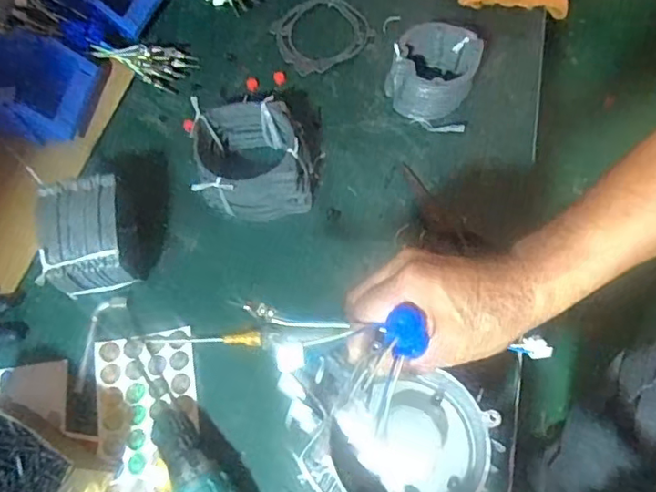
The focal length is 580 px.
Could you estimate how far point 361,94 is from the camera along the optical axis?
2.524 ft

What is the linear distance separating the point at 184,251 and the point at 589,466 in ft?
2.292

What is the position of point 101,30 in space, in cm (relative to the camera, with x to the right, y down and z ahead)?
(-30.1, -28.7, 76.6)

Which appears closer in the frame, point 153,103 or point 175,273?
point 175,273

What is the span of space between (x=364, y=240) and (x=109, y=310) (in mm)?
301

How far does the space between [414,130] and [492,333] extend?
16.32 inches

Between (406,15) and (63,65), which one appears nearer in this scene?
(63,65)

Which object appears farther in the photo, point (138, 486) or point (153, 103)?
point (153, 103)

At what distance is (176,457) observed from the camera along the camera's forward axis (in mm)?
547

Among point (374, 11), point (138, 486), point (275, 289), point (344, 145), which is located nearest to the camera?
point (138, 486)

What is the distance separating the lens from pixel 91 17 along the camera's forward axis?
76.6cm

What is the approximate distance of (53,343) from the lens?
64.5 centimetres

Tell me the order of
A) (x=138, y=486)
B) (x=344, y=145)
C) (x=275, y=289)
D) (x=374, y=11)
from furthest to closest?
(x=374, y=11), (x=344, y=145), (x=275, y=289), (x=138, y=486)

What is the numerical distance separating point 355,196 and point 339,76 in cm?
18.6

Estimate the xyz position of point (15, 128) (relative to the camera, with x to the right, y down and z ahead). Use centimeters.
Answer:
(-36.9, -13.9, 67.9)

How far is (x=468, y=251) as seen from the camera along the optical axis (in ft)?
2.202

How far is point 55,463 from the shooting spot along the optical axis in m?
0.521

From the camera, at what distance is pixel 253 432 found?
1.972 ft

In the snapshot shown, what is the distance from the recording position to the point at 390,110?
75.8cm

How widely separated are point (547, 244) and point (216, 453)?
0.376 meters

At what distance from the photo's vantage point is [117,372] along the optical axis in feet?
2.050

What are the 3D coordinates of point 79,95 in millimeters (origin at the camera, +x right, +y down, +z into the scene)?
(-310, -188, 719)

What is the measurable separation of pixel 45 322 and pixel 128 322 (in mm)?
101
